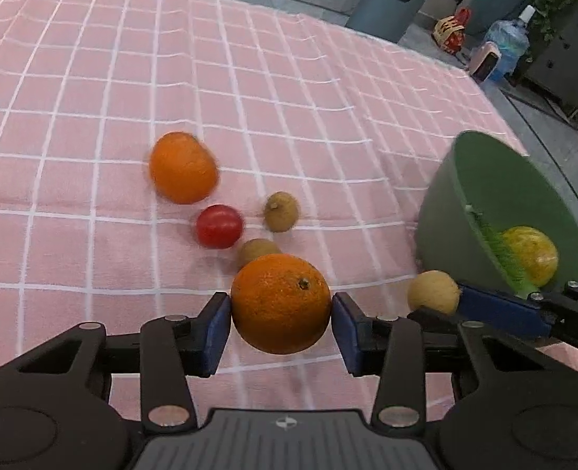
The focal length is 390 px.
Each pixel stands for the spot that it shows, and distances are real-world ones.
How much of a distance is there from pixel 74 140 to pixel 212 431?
243mm

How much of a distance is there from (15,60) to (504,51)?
2409 millimetres

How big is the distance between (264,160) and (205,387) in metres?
0.176

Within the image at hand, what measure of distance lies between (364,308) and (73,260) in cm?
18.5

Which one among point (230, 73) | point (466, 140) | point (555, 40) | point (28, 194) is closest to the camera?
point (28, 194)

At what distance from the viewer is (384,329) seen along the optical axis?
0.344ft

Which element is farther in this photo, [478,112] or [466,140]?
[478,112]

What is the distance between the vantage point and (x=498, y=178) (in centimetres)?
34.1

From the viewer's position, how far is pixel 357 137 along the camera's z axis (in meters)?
0.358

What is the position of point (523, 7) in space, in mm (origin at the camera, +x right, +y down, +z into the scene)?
(1612, -1510, 1963)

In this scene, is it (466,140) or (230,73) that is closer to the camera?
(466,140)

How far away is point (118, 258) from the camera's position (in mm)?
208

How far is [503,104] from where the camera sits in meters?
1.889

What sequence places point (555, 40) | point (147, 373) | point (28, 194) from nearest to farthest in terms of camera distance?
point (147, 373)
point (28, 194)
point (555, 40)

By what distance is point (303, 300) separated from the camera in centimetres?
13.9

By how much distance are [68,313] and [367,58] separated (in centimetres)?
47.2

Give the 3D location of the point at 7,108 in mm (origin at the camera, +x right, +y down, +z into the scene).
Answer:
(-210, -90, 223)

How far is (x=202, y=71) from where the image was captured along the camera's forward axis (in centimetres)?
33.1

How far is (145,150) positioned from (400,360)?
0.232 meters

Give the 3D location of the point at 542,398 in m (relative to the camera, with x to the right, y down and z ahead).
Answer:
(0.047, 0.031, 0.057)

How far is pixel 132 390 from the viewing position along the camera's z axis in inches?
6.78

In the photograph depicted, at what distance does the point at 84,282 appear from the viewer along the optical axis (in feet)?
0.628

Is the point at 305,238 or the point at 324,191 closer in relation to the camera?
the point at 305,238
